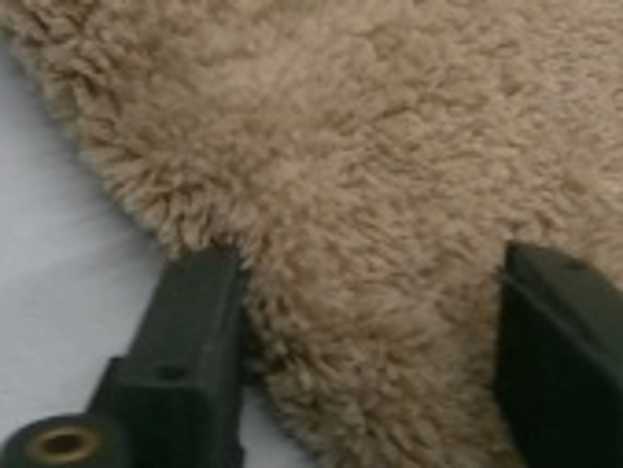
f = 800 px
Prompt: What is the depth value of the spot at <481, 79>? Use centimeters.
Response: around 12.5 centimeters

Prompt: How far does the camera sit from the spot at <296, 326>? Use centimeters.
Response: around 9.4 centimeters

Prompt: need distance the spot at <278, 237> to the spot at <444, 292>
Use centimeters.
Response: around 2.3 centimeters

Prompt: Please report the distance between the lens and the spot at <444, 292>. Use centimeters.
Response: around 10.3 centimeters

